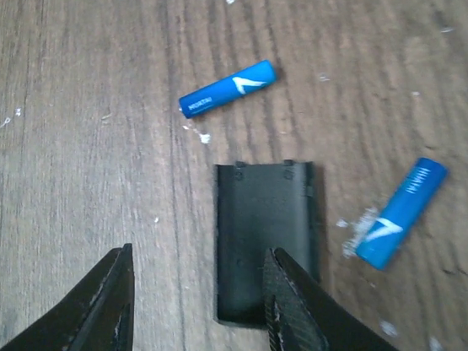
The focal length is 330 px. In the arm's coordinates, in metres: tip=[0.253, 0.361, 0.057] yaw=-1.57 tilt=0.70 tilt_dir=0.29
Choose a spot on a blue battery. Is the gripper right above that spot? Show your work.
Blue battery: at (409, 200)
Where the gripper would land: (232, 257)
Error right in the image: about 0.064 m
Error up in the image: about 0.021 m
Image right, in the arm's axes = (cos(yaw), sin(yaw)) = (cos(-1.57), sin(-1.57)) = (0.001, -1.000)
Image up, in the arm's axes = (-sin(yaw), cos(yaw)) = (1.000, 0.001)
Move = error right * image right + error up * image up = 0.064 * (0.001, -1.000) + 0.021 * (1.000, 0.001) = (0.021, -0.064) m
Goal = tip + move = (0.253, 0.361) + (0.021, -0.064) = (0.274, 0.297) m
Length of the move = sqrt(0.021^2 + (-0.064)^2) = 0.067 m
Lined up (within 0.02 m)? 0.067 >= 0.02, so no
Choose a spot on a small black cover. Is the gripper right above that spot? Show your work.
Small black cover: at (265, 202)
Where the gripper would land: (232, 257)
Error right in the image: about 0.014 m
Error up in the image: about 0.021 m
Image right, in the arm's axes = (cos(yaw), sin(yaw)) = (cos(-1.57), sin(-1.57)) = (0.001, -1.000)
Image up, in the arm's axes = (-sin(yaw), cos(yaw)) = (1.000, 0.001)
Move = error right * image right + error up * image up = 0.014 * (0.001, -1.000) + 0.021 * (1.000, 0.001) = (0.021, -0.014) m
Goal = tip + move = (0.253, 0.361) + (0.021, -0.014) = (0.274, 0.347) m
Length of the move = sqrt(0.021^2 + (-0.014)^2) = 0.025 m
Lined up (within 0.02 m)? 0.025 >= 0.02, so no
